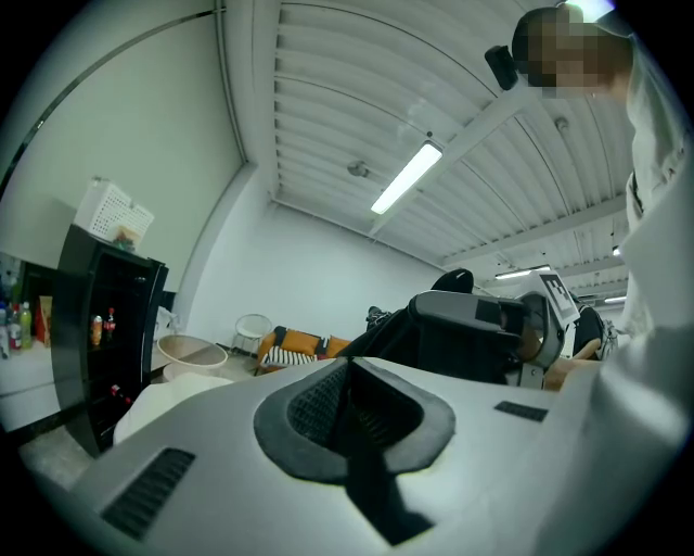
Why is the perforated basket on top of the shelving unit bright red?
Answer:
It is white, not red.
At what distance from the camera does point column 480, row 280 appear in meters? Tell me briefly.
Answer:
Looks like 3.93 m.
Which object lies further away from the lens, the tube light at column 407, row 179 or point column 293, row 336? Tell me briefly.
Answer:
Point column 293, row 336 is the farther one.
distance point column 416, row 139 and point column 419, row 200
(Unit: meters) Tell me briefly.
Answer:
Estimated: 0.95 m.
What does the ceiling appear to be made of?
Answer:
The ceiling appears to be made of corrugated metal panels.
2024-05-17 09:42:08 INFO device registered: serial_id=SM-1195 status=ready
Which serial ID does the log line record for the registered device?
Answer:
The log line records the serial ID SM-1195.
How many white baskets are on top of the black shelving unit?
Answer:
There is one white basket on top of the black shelving unit.
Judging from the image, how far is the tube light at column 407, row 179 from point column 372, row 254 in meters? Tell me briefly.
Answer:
My estimate is 1.84 m.
